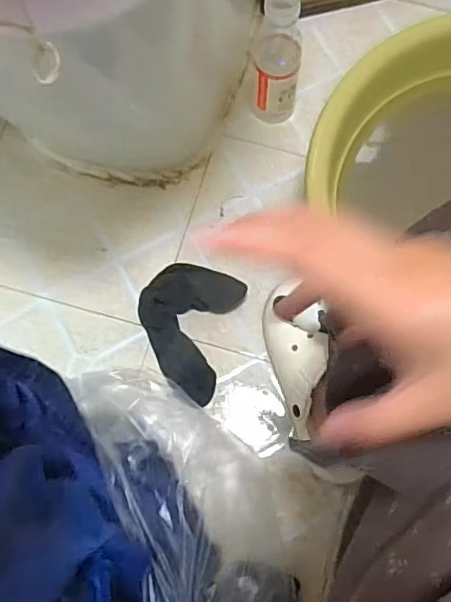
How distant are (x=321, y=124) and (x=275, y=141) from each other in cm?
18.4

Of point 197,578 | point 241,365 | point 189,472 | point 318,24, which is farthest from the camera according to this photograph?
point 318,24

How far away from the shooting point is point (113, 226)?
0.818 metres

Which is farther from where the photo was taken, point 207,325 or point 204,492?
point 207,325

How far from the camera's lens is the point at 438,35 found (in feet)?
2.345

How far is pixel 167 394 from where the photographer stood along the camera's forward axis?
0.701m

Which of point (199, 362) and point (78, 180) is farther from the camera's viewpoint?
point (78, 180)

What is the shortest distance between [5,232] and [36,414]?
329 mm

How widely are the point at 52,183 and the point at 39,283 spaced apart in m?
0.147

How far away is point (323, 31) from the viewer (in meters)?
0.879

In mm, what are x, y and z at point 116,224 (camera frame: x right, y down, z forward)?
(-155, -108, 818)

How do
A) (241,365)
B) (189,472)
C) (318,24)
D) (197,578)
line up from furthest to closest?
(318,24)
(241,365)
(189,472)
(197,578)

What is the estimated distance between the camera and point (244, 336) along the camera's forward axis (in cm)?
75.4

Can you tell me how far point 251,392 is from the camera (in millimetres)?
738

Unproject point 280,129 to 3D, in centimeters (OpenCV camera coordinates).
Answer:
(8.1, -25.0, 84.0)

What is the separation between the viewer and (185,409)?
0.684m

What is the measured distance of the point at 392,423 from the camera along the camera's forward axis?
0.732 ft

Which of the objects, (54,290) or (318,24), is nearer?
(54,290)

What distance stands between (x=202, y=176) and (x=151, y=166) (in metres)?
0.072

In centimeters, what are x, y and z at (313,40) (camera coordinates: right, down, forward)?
(13.2, -38.9, 86.3)

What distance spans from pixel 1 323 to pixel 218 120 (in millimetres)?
413

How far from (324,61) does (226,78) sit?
156 mm

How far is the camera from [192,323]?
2.490 ft
